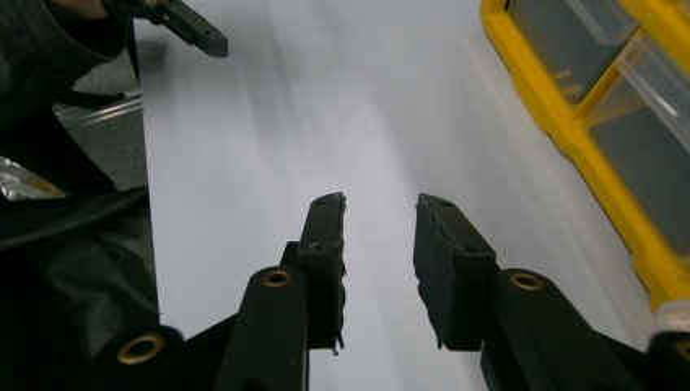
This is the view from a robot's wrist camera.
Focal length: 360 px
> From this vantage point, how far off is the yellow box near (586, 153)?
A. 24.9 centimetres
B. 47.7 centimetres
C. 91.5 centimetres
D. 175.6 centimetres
A.
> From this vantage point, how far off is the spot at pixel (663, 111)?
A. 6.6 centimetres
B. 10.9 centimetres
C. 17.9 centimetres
C.
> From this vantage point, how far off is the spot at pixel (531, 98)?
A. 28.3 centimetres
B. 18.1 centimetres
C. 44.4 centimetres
A.
